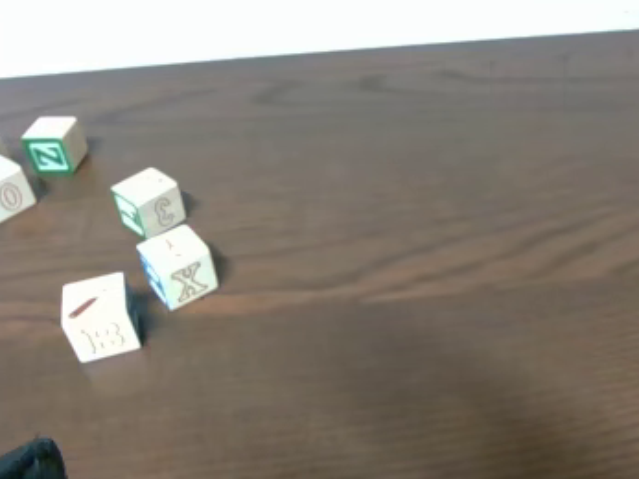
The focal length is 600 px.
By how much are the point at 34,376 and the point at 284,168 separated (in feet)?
0.70

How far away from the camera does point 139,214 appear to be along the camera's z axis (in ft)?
1.21

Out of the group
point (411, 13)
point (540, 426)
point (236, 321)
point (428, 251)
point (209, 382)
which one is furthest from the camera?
point (411, 13)

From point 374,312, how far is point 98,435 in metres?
0.15

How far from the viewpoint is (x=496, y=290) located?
0.33 m

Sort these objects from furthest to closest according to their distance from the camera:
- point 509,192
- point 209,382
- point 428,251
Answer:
point 509,192, point 428,251, point 209,382

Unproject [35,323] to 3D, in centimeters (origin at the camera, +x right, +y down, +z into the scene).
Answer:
(-15.3, 4.6, 33.0)

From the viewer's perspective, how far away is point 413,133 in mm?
463

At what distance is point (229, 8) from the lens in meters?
0.56

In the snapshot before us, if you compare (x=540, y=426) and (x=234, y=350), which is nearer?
(x=540, y=426)

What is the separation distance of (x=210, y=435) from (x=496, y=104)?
359 mm

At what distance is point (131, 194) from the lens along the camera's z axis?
370mm

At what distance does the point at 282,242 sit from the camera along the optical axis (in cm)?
37.0

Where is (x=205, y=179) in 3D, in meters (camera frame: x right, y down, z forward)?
(-0.079, -0.041, 0.428)

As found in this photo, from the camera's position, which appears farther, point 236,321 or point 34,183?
point 34,183

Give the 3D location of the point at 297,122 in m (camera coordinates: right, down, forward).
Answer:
(-0.016, -0.093, 0.485)

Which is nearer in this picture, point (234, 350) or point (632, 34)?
point (234, 350)

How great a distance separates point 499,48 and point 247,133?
0.889 ft

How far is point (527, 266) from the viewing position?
0.34 metres

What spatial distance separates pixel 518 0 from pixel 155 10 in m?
0.34

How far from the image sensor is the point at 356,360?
0.29 meters

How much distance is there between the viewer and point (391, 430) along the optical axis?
0.26 metres

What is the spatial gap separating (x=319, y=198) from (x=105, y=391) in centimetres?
18.4
